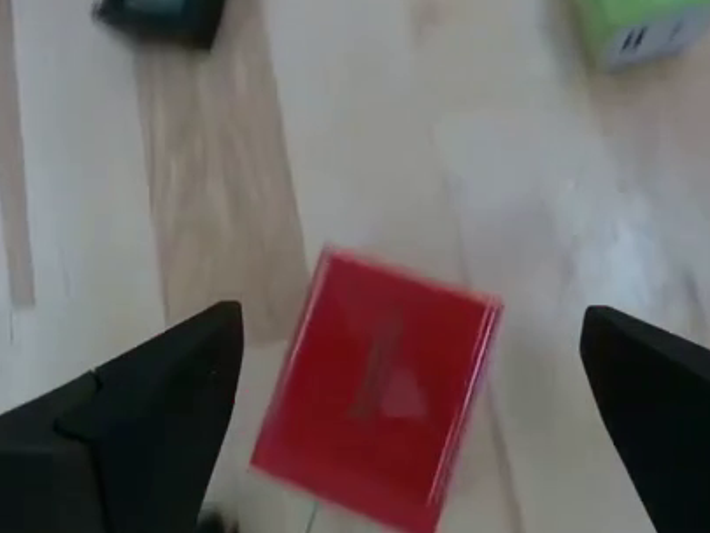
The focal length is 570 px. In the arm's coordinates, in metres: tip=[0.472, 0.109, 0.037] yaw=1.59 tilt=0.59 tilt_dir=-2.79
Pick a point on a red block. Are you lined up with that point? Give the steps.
Red block: at (376, 386)
Where the gripper would land: (427, 330)
Gap right in the picture ~ -0.011 m
Gap up in the picture ~ -0.013 m
Picture right, in the arm's axes = (cos(yaw), sin(yaw)) = (cos(1.59), sin(1.59)) = (-0.019, 1.000)
Picture up, in the arm's axes = (-sin(yaw), cos(yaw)) = (-1.000, -0.019)
Move = gap right * picture right + gap up * picture up = -0.011 * (-0.019, 1.000) + (-0.013) * (-1.000, -0.019) = (0.013, -0.011) m
Target = tip + move = (0.472, 0.109) + (0.013, -0.011) = (0.485, 0.098) m
Length of the move = sqrt(0.013**2 + (-0.011)**2) = 0.017 m
Lined up (within 0.02 m)? 0.017 < 0.02, so yes
